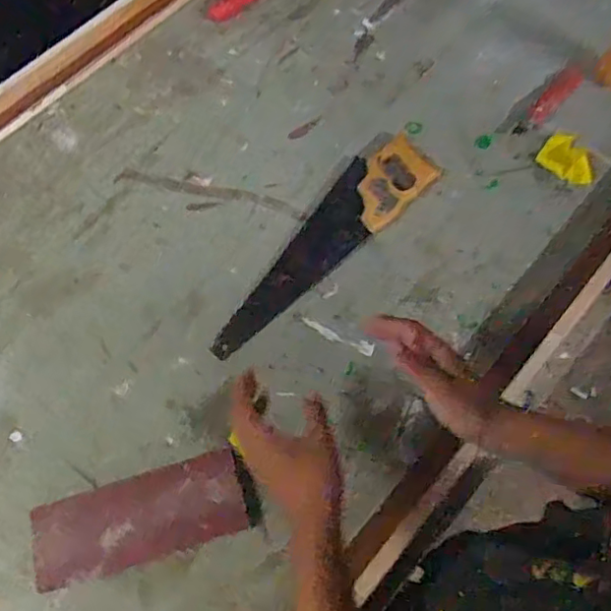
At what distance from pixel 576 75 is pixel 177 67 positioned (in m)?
0.631

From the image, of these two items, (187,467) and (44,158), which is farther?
(44,158)

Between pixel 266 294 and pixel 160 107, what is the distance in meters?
0.389

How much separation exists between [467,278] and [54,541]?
1.948ft

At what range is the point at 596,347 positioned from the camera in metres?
0.757

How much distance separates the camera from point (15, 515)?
2.260 ft

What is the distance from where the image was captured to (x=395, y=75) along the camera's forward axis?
1014 millimetres

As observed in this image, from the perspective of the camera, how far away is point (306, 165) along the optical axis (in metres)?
0.907

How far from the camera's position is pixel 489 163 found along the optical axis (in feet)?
2.938

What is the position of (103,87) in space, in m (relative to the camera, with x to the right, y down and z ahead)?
(-0.325, -0.352, 0.975)

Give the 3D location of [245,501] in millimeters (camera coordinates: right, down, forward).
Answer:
(-68, 223, 686)

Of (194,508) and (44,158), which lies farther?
(44,158)

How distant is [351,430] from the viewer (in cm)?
72.1

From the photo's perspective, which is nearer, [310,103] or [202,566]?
[202,566]

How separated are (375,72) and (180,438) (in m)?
0.674

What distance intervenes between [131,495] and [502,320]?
0.499 m

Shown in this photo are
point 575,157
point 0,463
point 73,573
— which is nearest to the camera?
point 73,573

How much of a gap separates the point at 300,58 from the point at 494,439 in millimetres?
743

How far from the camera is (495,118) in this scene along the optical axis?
3.035ft

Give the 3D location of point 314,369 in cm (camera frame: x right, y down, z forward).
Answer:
(1.1, 8.1, 76.2)

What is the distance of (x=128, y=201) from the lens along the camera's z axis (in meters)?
0.890

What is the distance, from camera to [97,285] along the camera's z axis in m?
0.833

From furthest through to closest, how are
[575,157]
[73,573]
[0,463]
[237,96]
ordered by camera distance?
1. [237,96]
2. [575,157]
3. [0,463]
4. [73,573]
